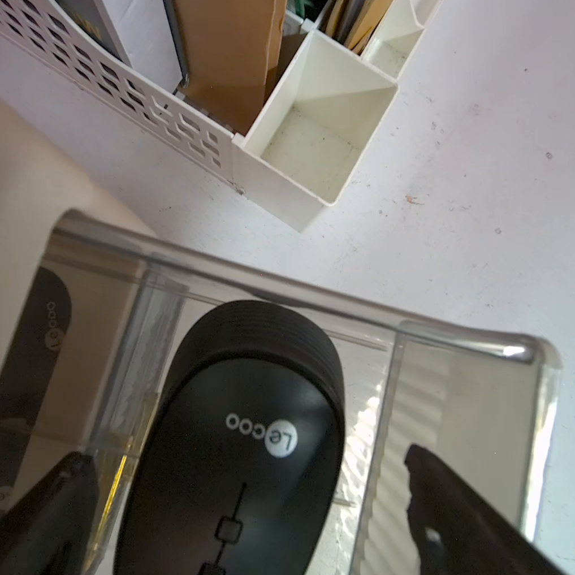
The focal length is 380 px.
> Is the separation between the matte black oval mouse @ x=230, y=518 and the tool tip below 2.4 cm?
yes
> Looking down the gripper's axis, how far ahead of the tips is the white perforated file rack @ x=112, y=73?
Still 21.3 cm.
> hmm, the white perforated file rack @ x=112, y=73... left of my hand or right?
I'd say left.
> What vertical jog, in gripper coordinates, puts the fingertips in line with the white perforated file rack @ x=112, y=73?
Shift 7.7 cm up.
